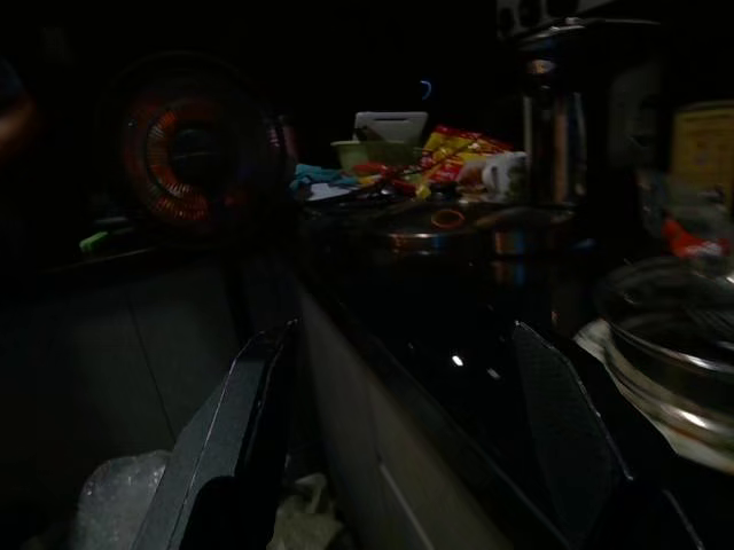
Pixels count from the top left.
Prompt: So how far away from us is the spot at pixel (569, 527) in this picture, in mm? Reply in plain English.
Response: The camera's distance to the spot at pixel (569, 527) comes out to 75 mm.

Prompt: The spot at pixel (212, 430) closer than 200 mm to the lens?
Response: yes

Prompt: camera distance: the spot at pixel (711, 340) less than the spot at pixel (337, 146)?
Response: yes

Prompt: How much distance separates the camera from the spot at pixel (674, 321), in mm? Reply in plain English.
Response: Along the camera's viewing axis, the spot at pixel (674, 321) is 301 mm out.

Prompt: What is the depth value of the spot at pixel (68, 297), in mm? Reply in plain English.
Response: By my estimate, the spot at pixel (68, 297) is 904 mm from the camera.

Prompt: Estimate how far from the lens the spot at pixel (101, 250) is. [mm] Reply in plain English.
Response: The spot at pixel (101, 250) appears at a camera distance of 929 mm.

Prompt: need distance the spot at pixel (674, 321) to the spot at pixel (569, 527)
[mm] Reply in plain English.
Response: The actual distance between the spot at pixel (674, 321) and the spot at pixel (569, 527) is close to 282 mm.

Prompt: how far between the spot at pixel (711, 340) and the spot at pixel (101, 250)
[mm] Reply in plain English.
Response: A string stretched from the spot at pixel (711, 340) to the spot at pixel (101, 250) would measure 987 mm.

